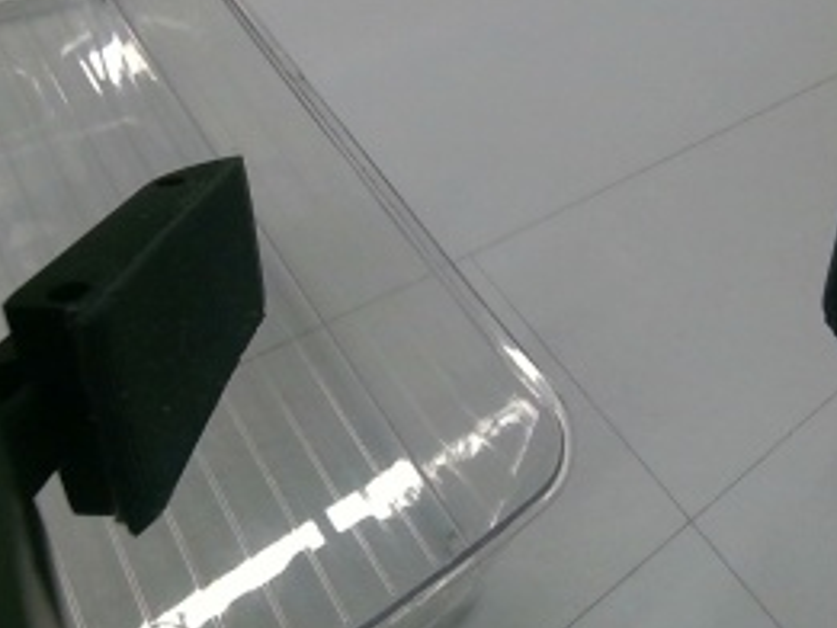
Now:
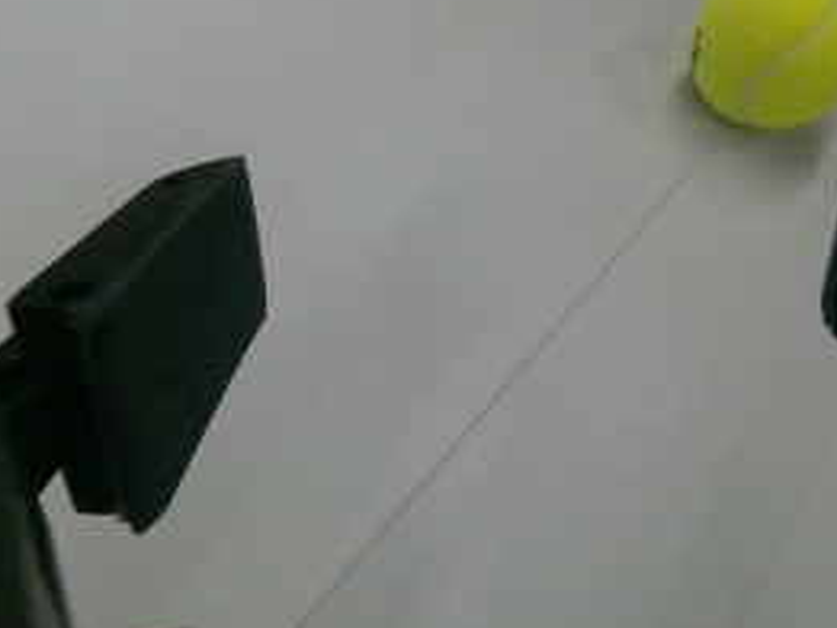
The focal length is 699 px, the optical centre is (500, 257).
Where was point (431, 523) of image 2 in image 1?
[710, 160]
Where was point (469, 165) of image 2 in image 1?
out of view
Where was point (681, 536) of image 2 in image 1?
out of view
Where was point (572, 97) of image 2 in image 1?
out of view
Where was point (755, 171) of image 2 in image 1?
out of view
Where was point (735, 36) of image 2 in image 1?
out of view
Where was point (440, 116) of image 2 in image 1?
out of view
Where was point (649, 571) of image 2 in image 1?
out of view
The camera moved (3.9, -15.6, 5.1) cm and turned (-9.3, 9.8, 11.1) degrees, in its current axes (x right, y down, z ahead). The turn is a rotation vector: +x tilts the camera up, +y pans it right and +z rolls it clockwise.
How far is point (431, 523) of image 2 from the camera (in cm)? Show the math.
Match in image 1: (710, 160)
Lens distortion: small
With the camera's turn undone = (710, 160) rotated by (9.3, -9.8, -11.1) degrees = (558, 18)
Disparity in y = 18 - 523 = -505 px
Pixels from centre = 18 - 257 = -239 px
Depth = (focal length × move down - pixels from centre × move ahead) / disparity = (699 × (-15.6) - (-239) × 5.1) / (-505) = (-10904.4 - (-1218.9)) / (-505) = -9685.5 / (-505) = 19.2 cm
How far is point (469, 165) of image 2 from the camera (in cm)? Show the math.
Match in image 1: out of view, so can't triangulate
Depth ≈ 25.8 cm
